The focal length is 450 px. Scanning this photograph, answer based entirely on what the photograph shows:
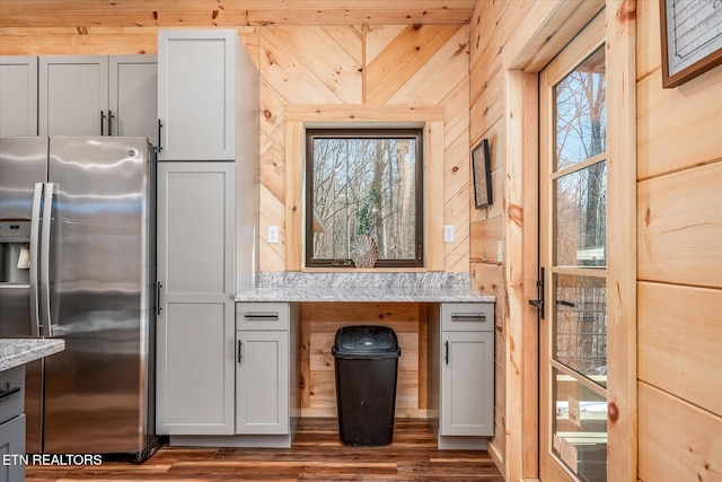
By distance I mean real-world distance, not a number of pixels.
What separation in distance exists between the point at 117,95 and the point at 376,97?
1.72 m

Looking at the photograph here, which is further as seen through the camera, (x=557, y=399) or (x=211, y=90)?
(x=211, y=90)

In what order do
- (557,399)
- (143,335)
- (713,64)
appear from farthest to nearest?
(143,335), (557,399), (713,64)

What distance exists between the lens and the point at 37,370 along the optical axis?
96.7 inches

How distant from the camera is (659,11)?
1.05m

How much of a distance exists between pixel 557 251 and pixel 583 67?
0.79 meters

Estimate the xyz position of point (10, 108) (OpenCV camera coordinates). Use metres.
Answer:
(-2.30, -0.87, 2.94)

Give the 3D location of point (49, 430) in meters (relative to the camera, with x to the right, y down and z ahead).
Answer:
(-1.72, 1.04, 2.47)

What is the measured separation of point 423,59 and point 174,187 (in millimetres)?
1917

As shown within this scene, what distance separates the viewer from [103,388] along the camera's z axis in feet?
8.10

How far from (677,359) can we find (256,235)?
101 inches

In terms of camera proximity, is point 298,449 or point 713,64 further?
point 298,449

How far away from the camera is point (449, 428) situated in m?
2.60

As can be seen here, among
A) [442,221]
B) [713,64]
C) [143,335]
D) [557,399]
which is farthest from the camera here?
[442,221]

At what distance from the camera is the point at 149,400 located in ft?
8.43

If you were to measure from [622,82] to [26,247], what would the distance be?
9.46 feet

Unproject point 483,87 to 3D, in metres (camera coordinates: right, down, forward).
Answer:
(0.77, -0.96, 2.80)

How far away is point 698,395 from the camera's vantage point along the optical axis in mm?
986

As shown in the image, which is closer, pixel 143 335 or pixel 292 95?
pixel 143 335

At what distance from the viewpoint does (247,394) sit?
2.63 meters

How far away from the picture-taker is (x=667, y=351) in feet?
3.58

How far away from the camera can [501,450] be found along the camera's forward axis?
7.91 feet

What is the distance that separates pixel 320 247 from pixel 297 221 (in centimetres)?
28
